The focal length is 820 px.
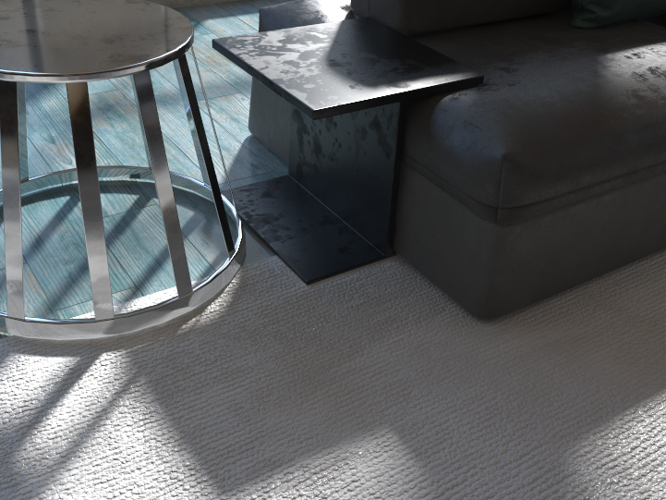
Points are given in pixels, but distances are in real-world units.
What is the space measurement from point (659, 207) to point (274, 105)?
37.9 inches

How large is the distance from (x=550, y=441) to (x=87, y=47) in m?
1.03

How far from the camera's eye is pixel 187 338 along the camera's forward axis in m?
1.53

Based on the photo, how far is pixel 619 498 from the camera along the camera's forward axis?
4.09 ft

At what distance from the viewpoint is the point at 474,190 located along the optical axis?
149 centimetres

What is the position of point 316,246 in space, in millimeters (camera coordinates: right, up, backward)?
(-36, 8, -1788)

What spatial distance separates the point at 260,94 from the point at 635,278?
1.04 m

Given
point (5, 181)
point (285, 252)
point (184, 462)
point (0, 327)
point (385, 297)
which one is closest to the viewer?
point (184, 462)

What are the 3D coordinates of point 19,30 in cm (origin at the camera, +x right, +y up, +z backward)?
(-56, 40, -149)

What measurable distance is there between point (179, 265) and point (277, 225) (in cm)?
35

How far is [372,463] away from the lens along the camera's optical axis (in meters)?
1.29

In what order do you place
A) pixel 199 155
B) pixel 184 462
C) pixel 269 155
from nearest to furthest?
pixel 184 462 < pixel 199 155 < pixel 269 155

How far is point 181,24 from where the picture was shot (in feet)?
5.12

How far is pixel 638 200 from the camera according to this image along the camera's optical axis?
1.68m

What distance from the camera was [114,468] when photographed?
127 cm

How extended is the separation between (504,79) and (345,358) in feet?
2.20

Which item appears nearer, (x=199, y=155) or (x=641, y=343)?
(x=641, y=343)

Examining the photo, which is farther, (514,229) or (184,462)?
(514,229)

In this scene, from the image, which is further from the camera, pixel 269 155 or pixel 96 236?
pixel 269 155

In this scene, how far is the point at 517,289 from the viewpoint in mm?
1582

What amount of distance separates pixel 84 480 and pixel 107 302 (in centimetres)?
35

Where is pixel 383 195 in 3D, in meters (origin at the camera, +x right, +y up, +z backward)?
(0.11, 0.11, -1.71)

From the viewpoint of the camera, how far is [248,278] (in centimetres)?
170
